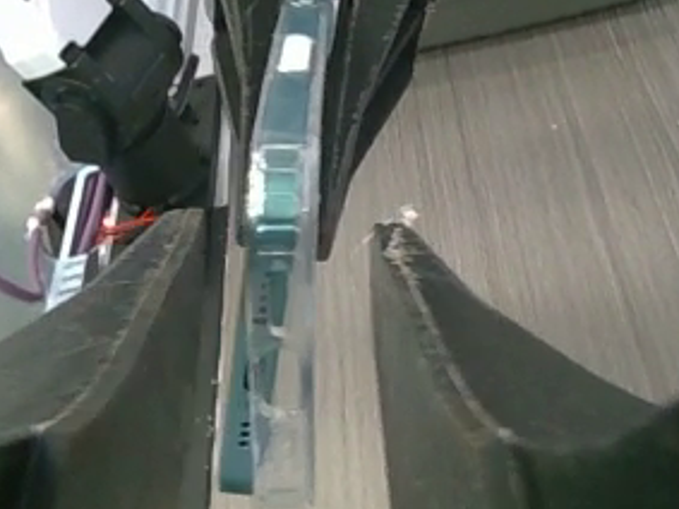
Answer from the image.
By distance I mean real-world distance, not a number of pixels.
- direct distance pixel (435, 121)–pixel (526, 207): 97 mm
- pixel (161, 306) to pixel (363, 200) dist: 488 mm
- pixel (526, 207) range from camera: 544 mm
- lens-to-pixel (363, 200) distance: 588 mm
